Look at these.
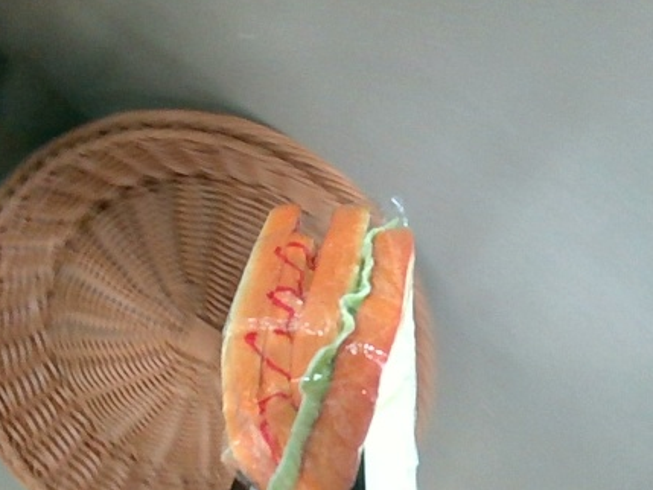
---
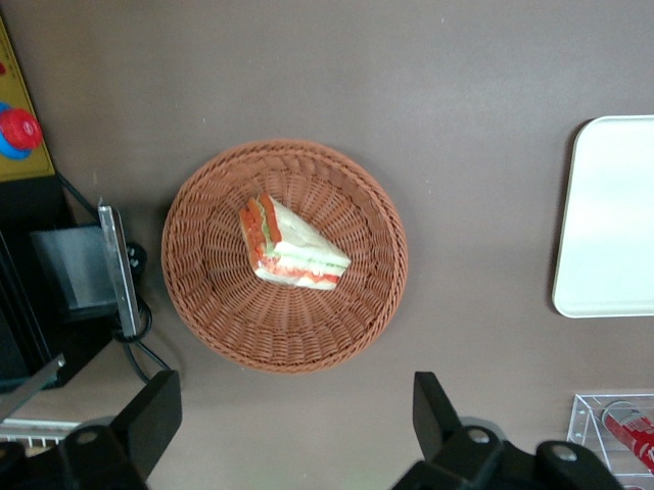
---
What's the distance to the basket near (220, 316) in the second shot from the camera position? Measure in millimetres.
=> 522 mm
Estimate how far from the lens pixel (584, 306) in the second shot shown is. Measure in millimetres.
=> 548 mm
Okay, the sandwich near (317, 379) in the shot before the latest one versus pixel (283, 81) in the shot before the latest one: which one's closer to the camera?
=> the sandwich near (317, 379) in the shot before the latest one
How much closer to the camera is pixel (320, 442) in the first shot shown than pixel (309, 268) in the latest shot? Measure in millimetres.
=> 314 mm
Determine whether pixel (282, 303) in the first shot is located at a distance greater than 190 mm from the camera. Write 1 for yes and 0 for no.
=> 0
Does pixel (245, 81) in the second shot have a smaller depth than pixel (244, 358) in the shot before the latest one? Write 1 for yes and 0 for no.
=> 0
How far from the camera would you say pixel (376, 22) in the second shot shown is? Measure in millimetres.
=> 450 mm
